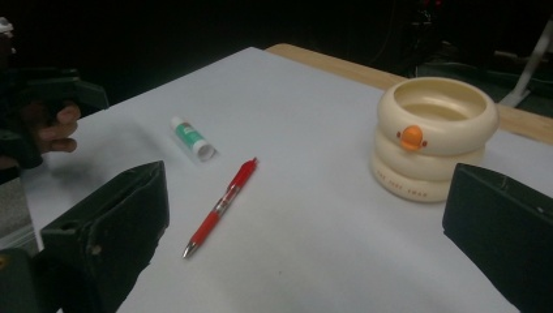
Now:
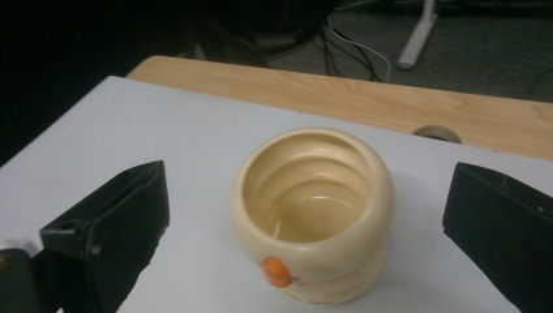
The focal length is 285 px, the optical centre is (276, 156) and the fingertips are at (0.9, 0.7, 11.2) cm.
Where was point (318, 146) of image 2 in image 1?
[438, 98]
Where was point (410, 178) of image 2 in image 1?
[496, 153]
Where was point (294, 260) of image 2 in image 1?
[428, 129]
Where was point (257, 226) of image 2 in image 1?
[403, 111]
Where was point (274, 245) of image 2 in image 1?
[416, 119]
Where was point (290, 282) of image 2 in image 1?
[418, 147]
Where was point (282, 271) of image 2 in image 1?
[419, 134]
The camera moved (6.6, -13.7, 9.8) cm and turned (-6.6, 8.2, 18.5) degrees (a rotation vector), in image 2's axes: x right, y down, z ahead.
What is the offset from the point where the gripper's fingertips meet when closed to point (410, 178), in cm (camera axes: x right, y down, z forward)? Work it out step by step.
Same point in image 1: (496, 153)
Lens distortion: small
With the camera's turn undone = (496, 153) rotated by (6.6, -8.2, -18.5) degrees = (425, 63)
Shift in y = 63 − 178 = -115 px
Pixels from centre = 63 − 156 = -93 px
Depth = (focal length × move down − pixels from centre × move ahead) ÷ shift = (285 × (-13.7) − (-93) × 9.8) ÷ (-115) = (-3904.5 − (-911.4)) ÷ (-115) = -2993.1 ÷ (-115) = 26.0 cm
Right of the camera = (x − centre x) × depth ÷ focal length = (410 − 276) × 26.0 ÷ 285 = 12.2 cm
Down from the camera = (y − centre y) × depth ÷ focal length = (178 − 156) × 26.0 ÷ 285 = 2.0 cm
From the fingertips = (right, down, depth) − fingertips = (12.2, 2.0, 26.0) − (0.9, 0.7, 11.2) = (11.3, 1.3, 14.8) cm
Is that point where the fingertips would close? no
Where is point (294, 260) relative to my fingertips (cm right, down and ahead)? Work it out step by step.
Same point in image 1: (428, 129)
Lens distortion: small
With the camera's turn undone = (428, 129) rotated by (6.6, -8.2, -18.5) degrees = (362, 59)
Shift in y = 59 − 260 = -201 px
Pixels from centre = 59 − 156 = -97 px
Depth = (focal length × move down − pixels from centre × move ahead) ÷ shift = (285 × (-13.7) − (-97) × 9.8) ÷ (-201) = (-3904.5 − (-950.6)) ÷ (-201) = -2953.9 ÷ (-201) = 14.7 cm
Right of the camera = (x − centre x) × depth ÷ focal length = (294 − 276) × 14.7 ÷ 285 = 0.9 cm
Down from the camera = (y − centre y) × depth ÷ focal length = (260 − 156) × 14.7 ÷ 285 = 5.4 cm
From the fingertips = (right, down, depth) − fingertips = (0.9, 5.4, 14.7) − (0.9, 0.7, 11.2) = (0.0, 4.7, 3.5) cm
Is that point where the fingertips would close? no
